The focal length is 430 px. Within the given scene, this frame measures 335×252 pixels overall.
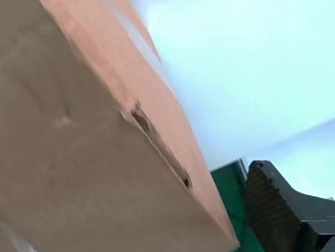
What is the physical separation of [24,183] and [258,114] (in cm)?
32.5

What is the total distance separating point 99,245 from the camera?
0.408 ft

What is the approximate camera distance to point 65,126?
105 mm

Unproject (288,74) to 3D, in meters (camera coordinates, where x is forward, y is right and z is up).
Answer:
(0.399, 0.099, 0.043)

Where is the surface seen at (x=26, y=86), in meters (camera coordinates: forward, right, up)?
(0.100, -0.034, 0.009)

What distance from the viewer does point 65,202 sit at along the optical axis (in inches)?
4.57

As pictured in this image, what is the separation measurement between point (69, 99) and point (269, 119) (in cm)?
33.6

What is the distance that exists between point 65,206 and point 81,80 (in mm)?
37

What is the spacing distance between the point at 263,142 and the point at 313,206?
299 millimetres

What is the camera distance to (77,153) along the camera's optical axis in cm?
11.0

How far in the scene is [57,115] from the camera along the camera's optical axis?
104 mm

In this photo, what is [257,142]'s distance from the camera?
431 millimetres

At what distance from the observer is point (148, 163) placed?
11.4 centimetres

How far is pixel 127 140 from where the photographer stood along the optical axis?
11.0 cm

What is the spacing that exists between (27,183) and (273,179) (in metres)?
0.082

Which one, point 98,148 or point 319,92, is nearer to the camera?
point 98,148

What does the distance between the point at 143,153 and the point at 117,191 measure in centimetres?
1.3

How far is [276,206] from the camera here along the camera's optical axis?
0.472 feet

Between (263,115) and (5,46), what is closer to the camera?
(5,46)

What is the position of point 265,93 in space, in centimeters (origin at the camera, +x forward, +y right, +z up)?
(40.5, 8.2, 2.8)
